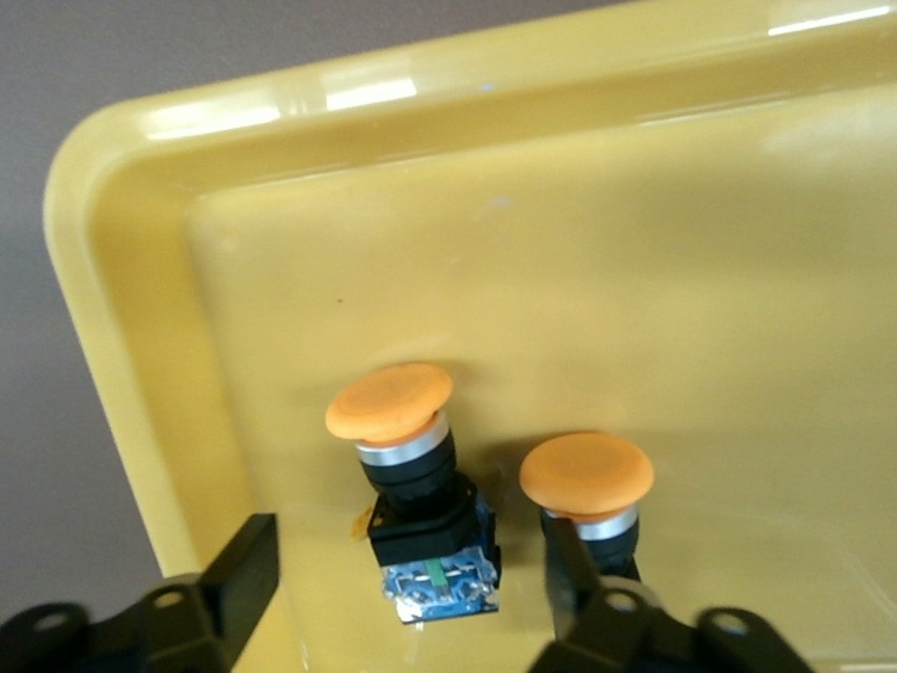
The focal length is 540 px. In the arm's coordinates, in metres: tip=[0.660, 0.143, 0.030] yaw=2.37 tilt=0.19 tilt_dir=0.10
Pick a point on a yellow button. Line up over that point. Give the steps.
Yellow button: pixel (421, 490)
Spot straight below the gripper: (416, 536)
Error right in the picture ≈ 0.002 m
Error up in the picture ≈ 0.016 m
Picture right, in the arm's axes = (cos(yaw), sin(yaw)) = (cos(2.37), sin(2.37)) = (-0.717, 0.697)
Picture up, in the arm's axes = (-sin(yaw), cos(yaw)) = (-0.697, -0.717)
Move = error right × picture right + error up × picture up = 0.002 × (-0.717, 0.697) + 0.016 × (-0.697, -0.717) = (-0.013, -0.010) m
Target = tip + move = (0.660, 0.143) + (-0.013, -0.010) = (0.647, 0.133) m
Distance to move = √((-0.013)² + (-0.010)²) = 0.016 m
Lined up before moving (within 0.02 m)? 0.016 < 0.02, so yes
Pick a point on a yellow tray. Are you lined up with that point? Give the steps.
Yellow tray: pixel (631, 211)
Spot straight below the gripper: (416, 536)
Error right in the picture ≈ 0.061 m
Error up in the picture ≈ 0.095 m
Picture right, in the arm's axes = (cos(yaw), sin(yaw)) = (cos(2.37), sin(2.37)) = (-0.717, 0.697)
Picture up, in the arm's axes = (-sin(yaw), cos(yaw)) = (-0.697, -0.717)
Move = error right × picture right + error up × picture up = 0.061 × (-0.717, 0.697) + 0.095 × (-0.697, -0.717) = (-0.110, -0.026) m
Target = tip + move = (0.660, 0.143) + (-0.110, -0.026) = (0.550, 0.117) m
Distance to move = √((-0.110)² + (-0.026)²) = 0.113 m
Lined up (within 0.02 m)? 0.113 ≥ 0.02, so no
